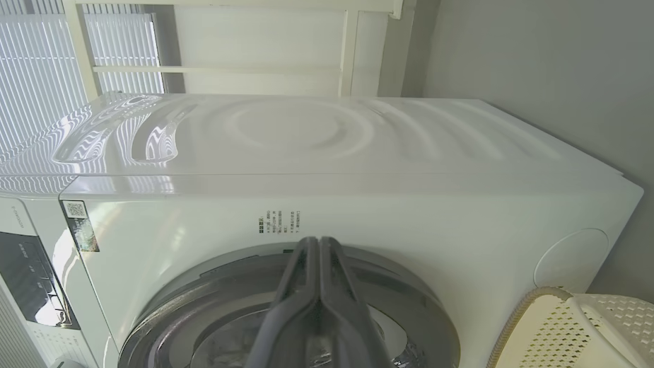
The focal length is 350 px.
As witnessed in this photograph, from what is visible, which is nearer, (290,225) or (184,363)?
(290,225)

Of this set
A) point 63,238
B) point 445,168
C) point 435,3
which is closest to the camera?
point 63,238

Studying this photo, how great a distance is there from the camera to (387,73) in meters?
1.102

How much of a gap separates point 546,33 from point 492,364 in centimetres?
54.6

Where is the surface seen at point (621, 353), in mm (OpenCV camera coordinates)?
(294, 169, 345)

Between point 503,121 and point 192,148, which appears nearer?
point 192,148

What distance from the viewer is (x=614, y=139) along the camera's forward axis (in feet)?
1.584

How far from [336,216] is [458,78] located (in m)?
0.671

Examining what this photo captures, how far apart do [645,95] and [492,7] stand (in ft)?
1.344

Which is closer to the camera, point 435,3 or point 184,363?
point 184,363

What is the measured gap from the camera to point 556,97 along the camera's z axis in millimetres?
583

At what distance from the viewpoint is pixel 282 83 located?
110.5 centimetres

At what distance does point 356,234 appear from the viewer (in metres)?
0.387

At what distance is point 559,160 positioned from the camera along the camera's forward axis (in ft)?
1.577

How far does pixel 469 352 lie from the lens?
520mm

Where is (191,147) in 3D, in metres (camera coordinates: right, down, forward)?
(-0.177, -0.047, 0.440)

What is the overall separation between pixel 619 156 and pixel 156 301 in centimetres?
61.7

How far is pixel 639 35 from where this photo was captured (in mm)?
443

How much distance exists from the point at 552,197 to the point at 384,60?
2.726ft

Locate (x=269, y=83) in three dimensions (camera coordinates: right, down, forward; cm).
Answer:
(-18.8, -31.8, 110.0)

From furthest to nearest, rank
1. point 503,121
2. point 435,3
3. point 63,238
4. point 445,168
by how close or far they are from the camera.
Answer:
point 435,3 → point 503,121 → point 445,168 → point 63,238

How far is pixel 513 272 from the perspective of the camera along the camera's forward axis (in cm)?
44.9

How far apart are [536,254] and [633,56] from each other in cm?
28.4
